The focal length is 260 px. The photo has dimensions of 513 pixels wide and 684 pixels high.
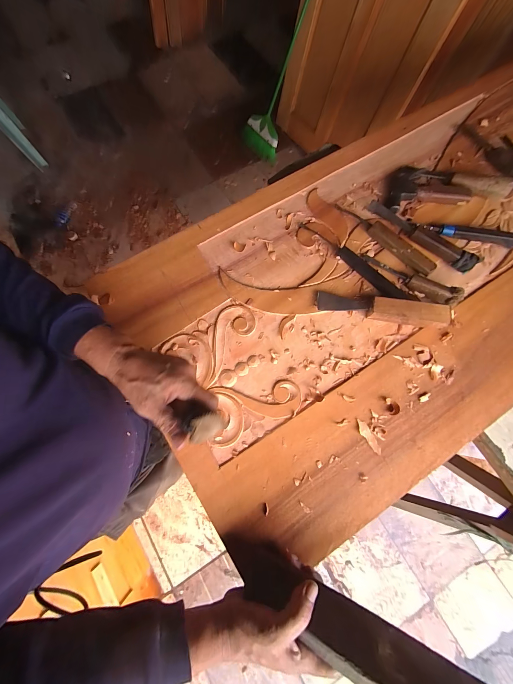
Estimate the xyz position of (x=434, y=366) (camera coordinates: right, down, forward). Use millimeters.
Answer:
(301, 42, 436)

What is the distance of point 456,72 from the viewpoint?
1.040m

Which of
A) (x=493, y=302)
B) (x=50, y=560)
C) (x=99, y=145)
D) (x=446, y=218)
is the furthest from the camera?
(x=99, y=145)

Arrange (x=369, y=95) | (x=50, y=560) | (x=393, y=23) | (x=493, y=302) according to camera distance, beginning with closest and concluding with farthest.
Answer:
(x=50, y=560) → (x=493, y=302) → (x=393, y=23) → (x=369, y=95)

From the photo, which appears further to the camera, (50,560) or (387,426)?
(387,426)

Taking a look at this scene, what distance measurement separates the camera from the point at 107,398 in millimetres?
361

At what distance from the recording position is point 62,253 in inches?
59.47

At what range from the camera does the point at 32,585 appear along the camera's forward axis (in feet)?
0.859

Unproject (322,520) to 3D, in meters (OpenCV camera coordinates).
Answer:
(0.098, 0.263, 0.381)

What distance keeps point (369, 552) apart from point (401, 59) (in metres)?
2.177

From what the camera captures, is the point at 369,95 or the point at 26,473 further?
the point at 369,95

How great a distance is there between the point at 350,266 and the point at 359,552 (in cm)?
126.2

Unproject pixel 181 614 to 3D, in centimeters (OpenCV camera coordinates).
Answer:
(-9.1, 33.3, 31.5)

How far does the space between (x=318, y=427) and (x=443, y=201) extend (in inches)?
20.04

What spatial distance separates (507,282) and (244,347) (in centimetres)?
50.5

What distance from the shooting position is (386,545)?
113.0 centimetres

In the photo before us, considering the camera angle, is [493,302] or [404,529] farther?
[404,529]

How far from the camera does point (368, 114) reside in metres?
1.377

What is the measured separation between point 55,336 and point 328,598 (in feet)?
1.487

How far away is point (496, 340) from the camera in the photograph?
0.452 metres

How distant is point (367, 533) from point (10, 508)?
1365 millimetres

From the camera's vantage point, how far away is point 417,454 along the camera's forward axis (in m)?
0.405

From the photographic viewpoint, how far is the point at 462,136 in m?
0.572
